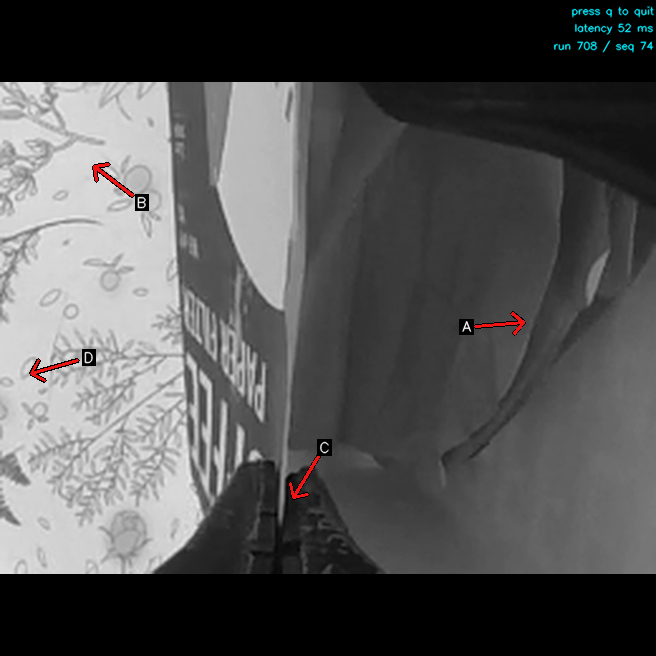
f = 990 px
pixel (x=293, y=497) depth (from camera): 124 millimeters
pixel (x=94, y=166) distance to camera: 405 millimeters
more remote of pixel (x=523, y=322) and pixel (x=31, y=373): pixel (x=31, y=373)
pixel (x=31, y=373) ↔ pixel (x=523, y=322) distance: 305 millimeters
